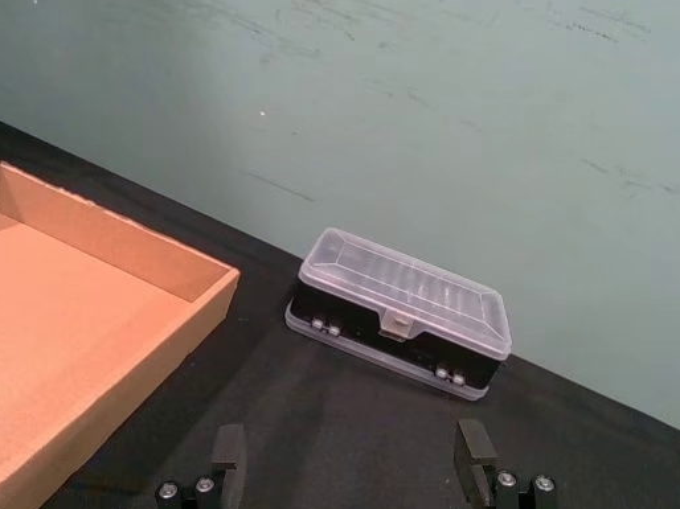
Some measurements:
What's the camera-distance offset of point (540, 390) beyond point (245, 417)?
12.9 cm
Please report the distance between the lens and point (310, 212).
76.0 cm
From the viewpoint of this shot, is point (78, 19) under 200 cm away?
yes
Looking at this photo, what's the depth of point (466, 31)?
61.9 cm
Point (536, 429) nearer to the lens than point (151, 46)?
yes
